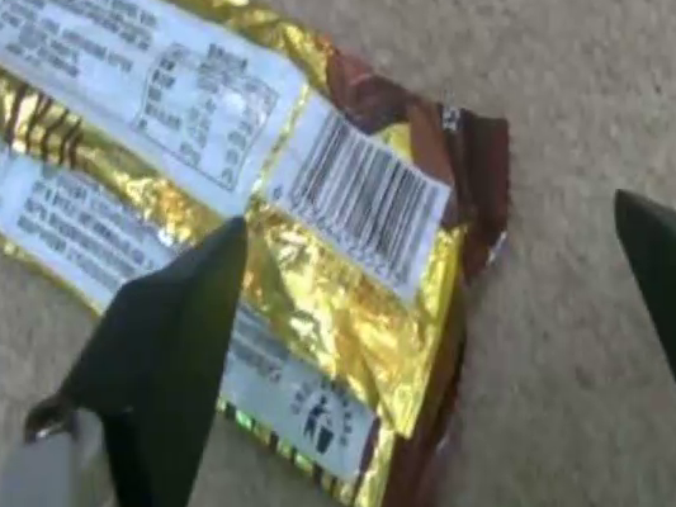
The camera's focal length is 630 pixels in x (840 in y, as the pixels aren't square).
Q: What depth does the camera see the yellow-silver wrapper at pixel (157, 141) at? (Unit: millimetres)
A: 161 mm
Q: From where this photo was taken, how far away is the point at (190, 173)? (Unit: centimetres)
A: 15.7 cm
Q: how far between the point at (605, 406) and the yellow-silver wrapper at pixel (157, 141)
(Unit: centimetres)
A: 11.7 cm
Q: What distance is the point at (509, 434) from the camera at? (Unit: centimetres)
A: 13.5 cm
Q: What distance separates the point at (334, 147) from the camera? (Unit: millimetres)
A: 152 mm
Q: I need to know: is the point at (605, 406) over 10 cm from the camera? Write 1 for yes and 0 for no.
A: 1
